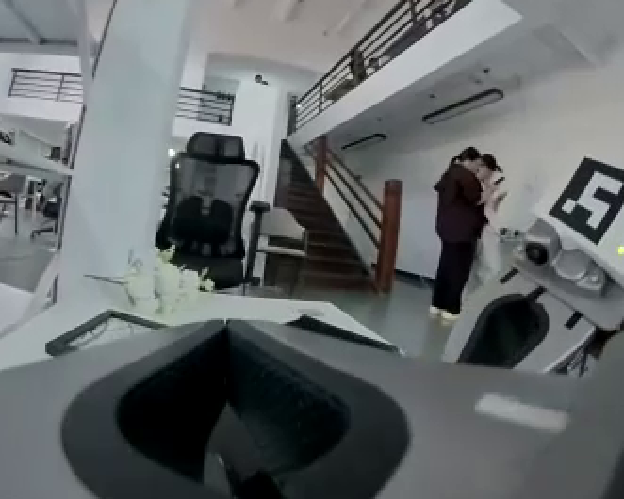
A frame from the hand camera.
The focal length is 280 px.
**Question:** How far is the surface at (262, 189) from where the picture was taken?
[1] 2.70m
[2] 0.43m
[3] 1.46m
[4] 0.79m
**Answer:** 1

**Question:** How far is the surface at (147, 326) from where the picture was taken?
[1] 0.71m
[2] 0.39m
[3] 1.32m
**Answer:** 2

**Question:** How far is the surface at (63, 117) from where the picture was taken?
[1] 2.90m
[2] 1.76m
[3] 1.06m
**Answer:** 1

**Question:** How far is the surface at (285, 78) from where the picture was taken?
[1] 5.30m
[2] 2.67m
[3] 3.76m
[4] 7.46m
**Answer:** 1

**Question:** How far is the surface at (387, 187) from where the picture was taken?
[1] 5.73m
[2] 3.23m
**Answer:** 2

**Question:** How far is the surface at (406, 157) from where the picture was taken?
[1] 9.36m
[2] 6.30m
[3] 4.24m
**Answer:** 3

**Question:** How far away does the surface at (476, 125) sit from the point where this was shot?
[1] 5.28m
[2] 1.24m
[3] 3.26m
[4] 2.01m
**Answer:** 3

